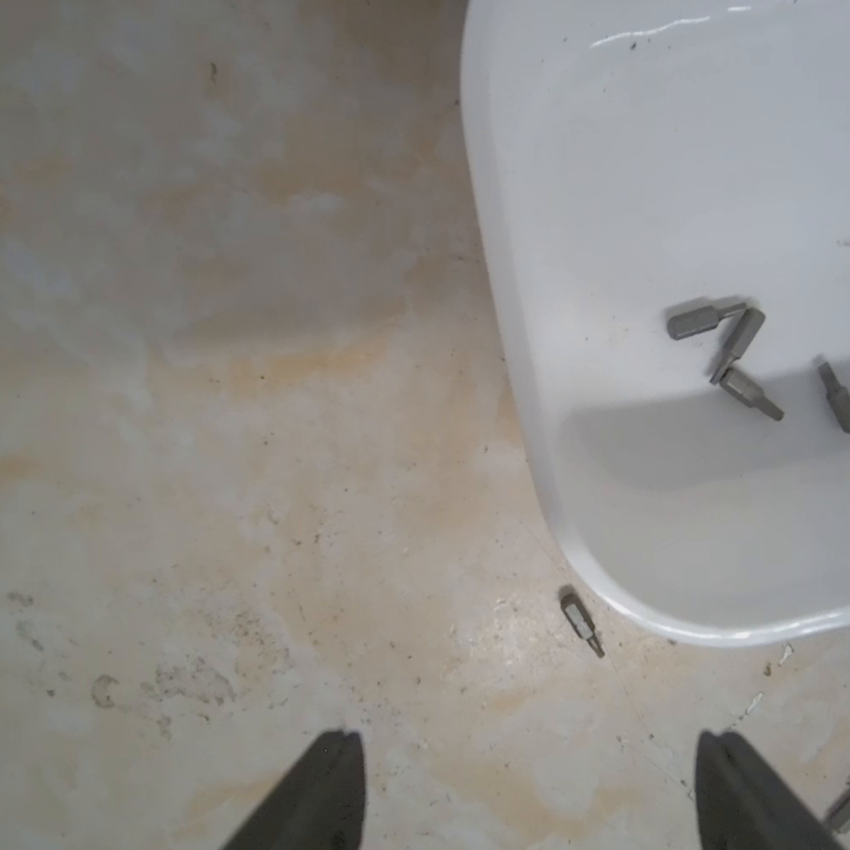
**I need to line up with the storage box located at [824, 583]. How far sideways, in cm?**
8.1 centimeters right

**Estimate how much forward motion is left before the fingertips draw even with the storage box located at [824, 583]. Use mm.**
49 millimeters

